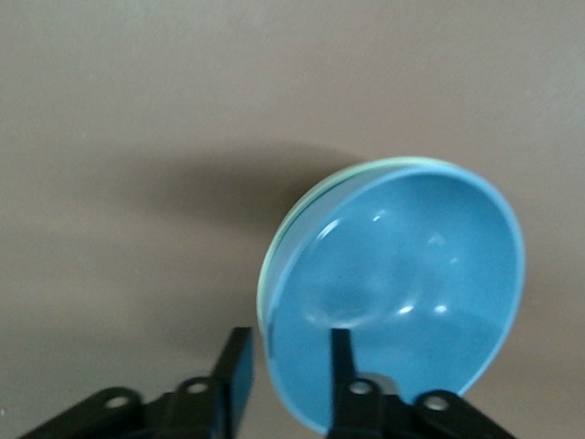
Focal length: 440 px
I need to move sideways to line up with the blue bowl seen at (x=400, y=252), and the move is 2.3 inches to the right.
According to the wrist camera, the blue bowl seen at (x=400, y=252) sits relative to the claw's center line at 0.7 inches up.
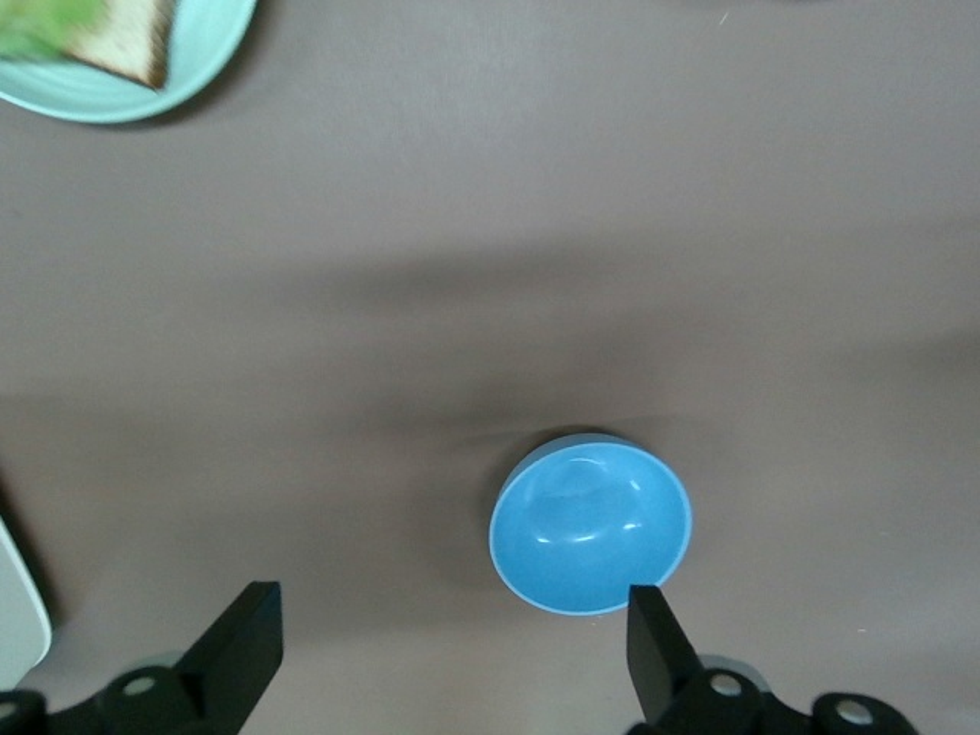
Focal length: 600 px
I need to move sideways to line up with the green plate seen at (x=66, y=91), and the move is 8.7 inches to the left.
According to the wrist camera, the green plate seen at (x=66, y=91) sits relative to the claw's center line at 7.9 inches up.
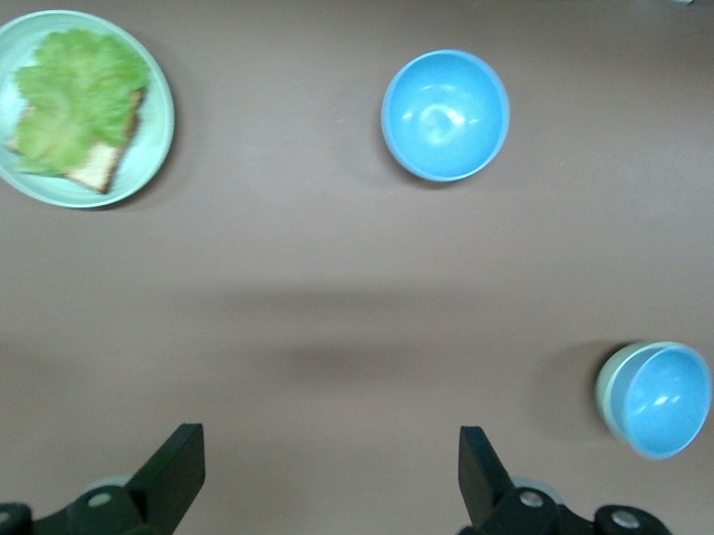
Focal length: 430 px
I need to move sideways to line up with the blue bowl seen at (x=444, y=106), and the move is 4.2 inches to the right.
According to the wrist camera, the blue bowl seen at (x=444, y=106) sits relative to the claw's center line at 8.8 inches up.
